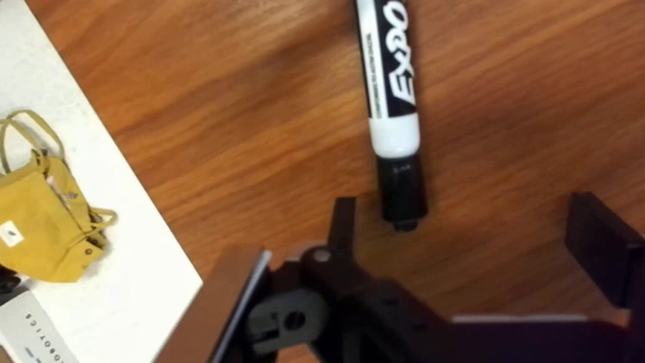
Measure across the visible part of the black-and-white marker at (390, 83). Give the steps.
Real size ~ 1.6 cm
Endpoints: (364, 86), (414, 81)
Size in pixels = sqrt((414 - 364)**2 + (86 - 81)**2) = 50 px
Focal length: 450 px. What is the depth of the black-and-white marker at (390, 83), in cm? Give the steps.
Distance from the camera = focal length * real size / size in pixels = 450 * 1.6 / 50 = 14.4 cm
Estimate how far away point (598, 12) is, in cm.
15.2
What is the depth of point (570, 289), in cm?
17.5
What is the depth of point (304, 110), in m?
0.173
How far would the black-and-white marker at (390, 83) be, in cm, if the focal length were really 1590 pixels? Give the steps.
Distance from the camera = focal length * real size / size in pixels = 1590 * 1.6 / 50 = 50.9 cm
